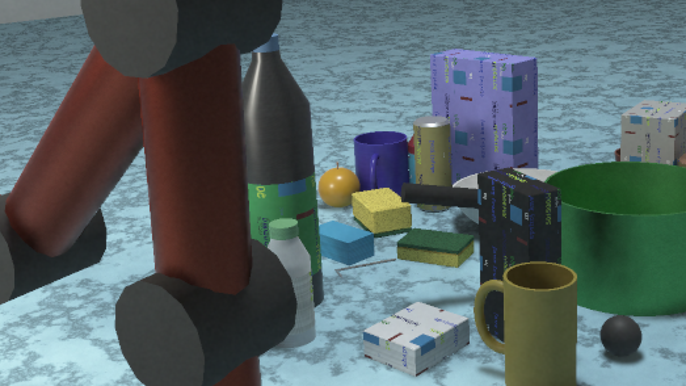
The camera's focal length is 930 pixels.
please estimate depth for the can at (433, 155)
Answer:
133cm
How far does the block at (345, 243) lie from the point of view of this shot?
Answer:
118cm
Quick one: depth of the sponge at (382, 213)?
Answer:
127cm
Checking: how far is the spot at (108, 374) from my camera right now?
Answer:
96cm
